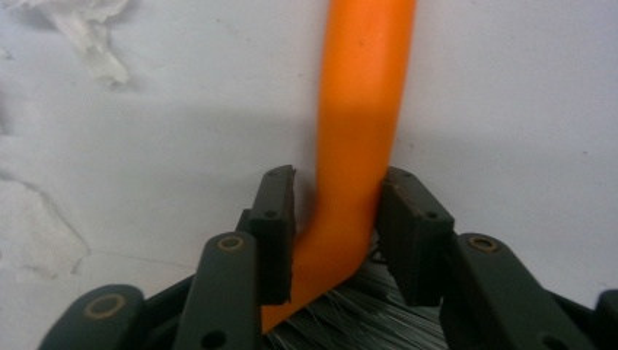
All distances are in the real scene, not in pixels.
Operator: Judging from the image, how far is the spot at pixel [529, 101] from the spot at pixel [403, 35]? Round it.
Robot: 0.05 m.
Operator: what is distance between the spot at pixel [420, 273] and the spot at pixel [522, 159]
Round it.
Robot: 0.06 m.
Operator: distance camera the spot at pixel [165, 306]
Round it.
Robot: 0.06 m.
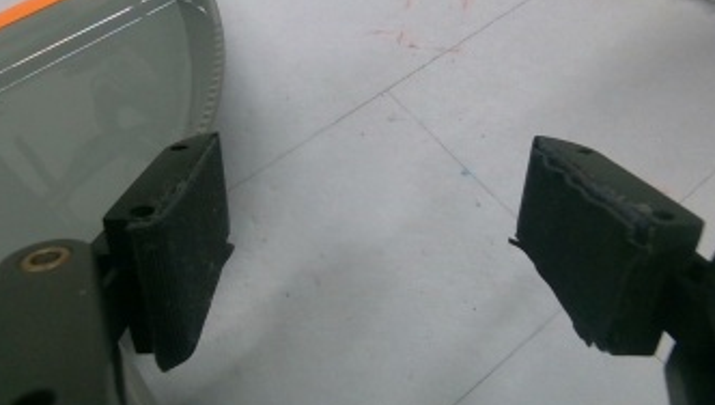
Operator: Judging from the image, how far is the spot at pixel [595, 18] from the spot at pixel [330, 46]? Round it.
Robot: 0.10 m.
Operator: what is distance between the spot at pixel [515, 360] and the spot at pixel [412, 24]
Round it.
Robot: 0.13 m.
Operator: distance camera the spot at pixel [552, 1]
Round it.
Robot: 0.19 m.
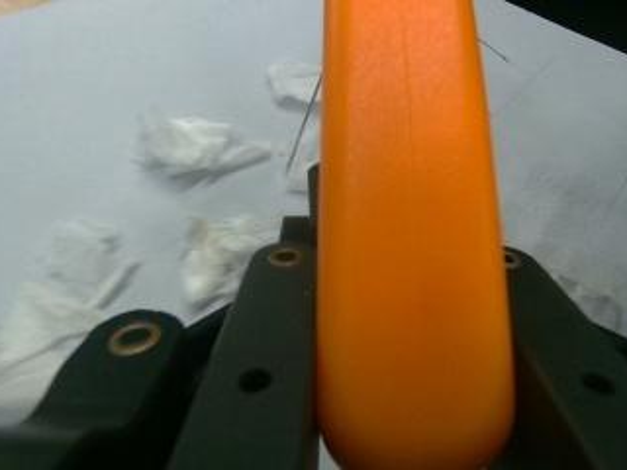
Operator: Judging from the image, how far is the spot at pixel [508, 49] from the spot at pixel [267, 204]? Round it.
Robot: 0.26 m.
Operator: what is distance between the spot at pixel [584, 65] and the spot at pixel [588, 153]
Round it.
Robot: 0.11 m.
Operator: distance camera the spot at pixel [406, 294]
Round it.
Robot: 0.06 m.
